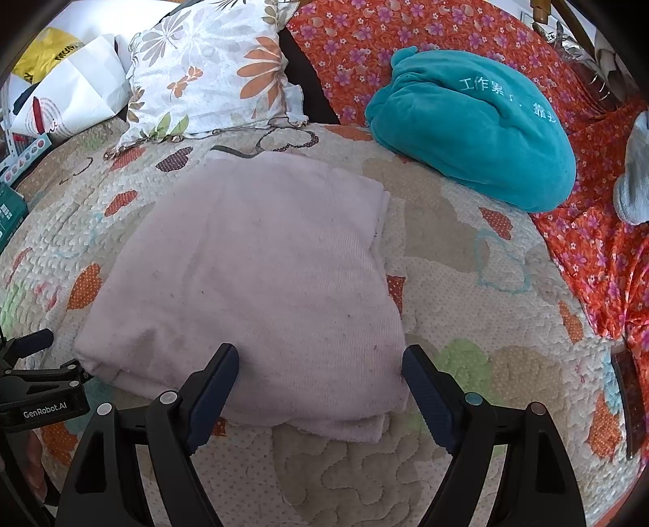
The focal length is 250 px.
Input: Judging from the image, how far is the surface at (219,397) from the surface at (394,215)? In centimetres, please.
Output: 24.1 cm
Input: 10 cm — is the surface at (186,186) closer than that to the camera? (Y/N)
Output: N
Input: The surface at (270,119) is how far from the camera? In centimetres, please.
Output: 36.2 cm
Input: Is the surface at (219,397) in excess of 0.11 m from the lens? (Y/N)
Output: N
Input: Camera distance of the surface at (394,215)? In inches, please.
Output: 10.1 in
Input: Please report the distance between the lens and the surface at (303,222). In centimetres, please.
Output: 17.1 cm
